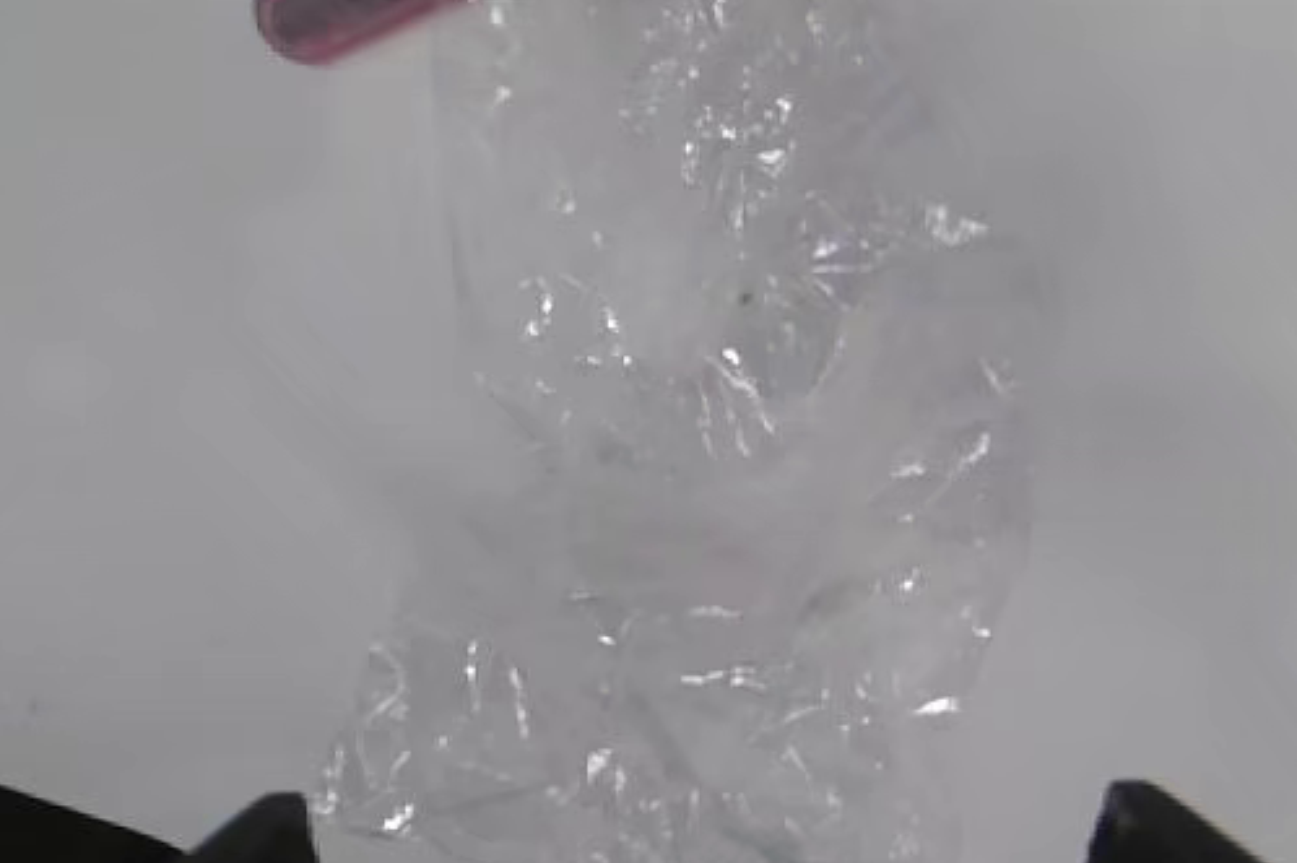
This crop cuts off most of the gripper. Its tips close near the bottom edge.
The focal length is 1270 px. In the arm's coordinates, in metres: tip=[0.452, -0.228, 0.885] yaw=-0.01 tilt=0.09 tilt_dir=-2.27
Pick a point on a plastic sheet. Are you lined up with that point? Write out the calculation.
Plastic sheet: pixel (664, 682)
Spot straight below the gripper: (719, 430)
Offset right in the picture ≈ -0.009 m
Offset up in the picture ≈ -0.046 m
Picture right, in the arm's axes = (cos(yaw), sin(yaw)) = (cos(-0.01), sin(-0.01)) = (1.000, -0.010)
Picture up, in the arm's axes = (-sin(yaw), cos(yaw)) = (0.010, 1.000)
Move = offset right · picture right + offset up · picture up = -0.009 · (1.000, -0.010) + (-0.046) · (0.010, 1.000) = (-0.009, -0.046) m
Target = tip + move = (0.452, -0.228) + (-0.009, -0.046) = (0.443, -0.274) m
Length of the move = √((-0.009)² + (-0.046)²) = 0.047 m
Lined up (within 0.02 m)? 0.047 ≥ 0.02, so no
